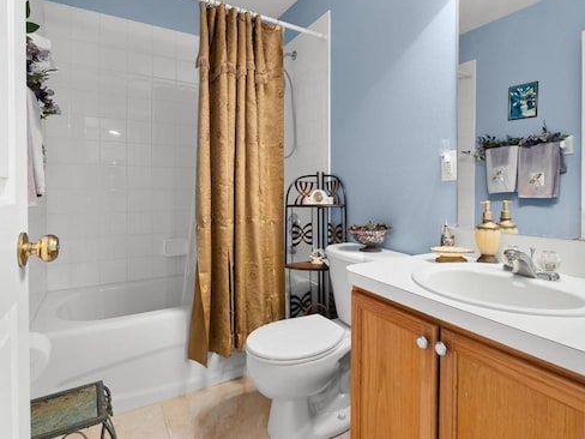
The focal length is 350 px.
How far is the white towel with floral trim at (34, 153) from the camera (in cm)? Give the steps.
Opposite edges: (30, 88), (35, 204)
True size ≈ 36.6 cm
Size in the image = √((35 - 30)² + (204 - 88)²) = 116 px
Depth = focal length · true size / size in the image = 350 · 36.6 / 116 = 110.4 cm
